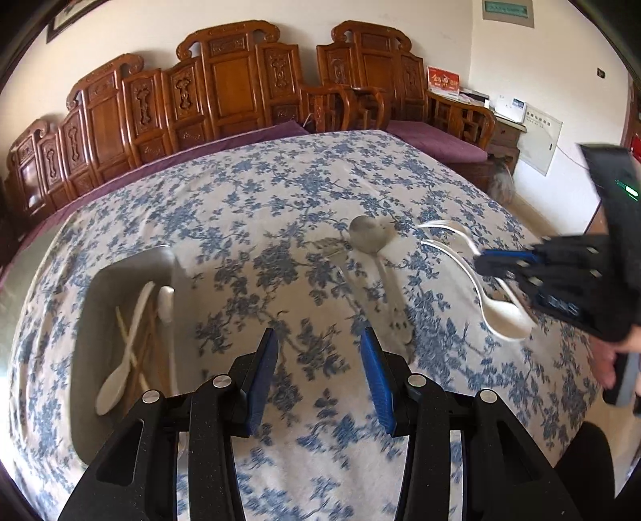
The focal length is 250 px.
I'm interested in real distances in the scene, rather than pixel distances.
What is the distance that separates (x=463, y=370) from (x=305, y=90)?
1195 mm

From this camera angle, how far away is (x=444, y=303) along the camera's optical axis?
0.231 meters

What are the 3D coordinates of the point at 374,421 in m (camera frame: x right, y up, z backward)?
(0.042, -0.113, -0.160)

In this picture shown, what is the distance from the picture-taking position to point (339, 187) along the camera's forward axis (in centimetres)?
38.8

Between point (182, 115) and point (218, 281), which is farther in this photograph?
point (182, 115)

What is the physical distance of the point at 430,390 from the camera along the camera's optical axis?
0.222 feet

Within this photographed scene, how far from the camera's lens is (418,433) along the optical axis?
5.2 cm

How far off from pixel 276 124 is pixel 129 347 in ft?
4.006

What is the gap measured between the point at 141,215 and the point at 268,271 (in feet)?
1.033

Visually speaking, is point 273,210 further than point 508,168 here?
No

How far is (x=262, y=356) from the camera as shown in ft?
0.331

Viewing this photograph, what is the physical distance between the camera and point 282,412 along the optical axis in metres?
0.166

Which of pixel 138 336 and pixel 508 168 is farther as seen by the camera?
pixel 508 168

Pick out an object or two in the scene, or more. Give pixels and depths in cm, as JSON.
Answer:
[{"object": "white spoon", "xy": [124, 360], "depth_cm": 17.5}, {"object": "grey tray", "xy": [132, 269], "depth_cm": 21.6}]

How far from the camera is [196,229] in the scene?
31.7 cm

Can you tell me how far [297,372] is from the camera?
0.189 m

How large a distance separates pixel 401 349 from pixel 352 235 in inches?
5.72

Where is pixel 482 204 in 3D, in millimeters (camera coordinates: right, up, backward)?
(301, 126, -371)
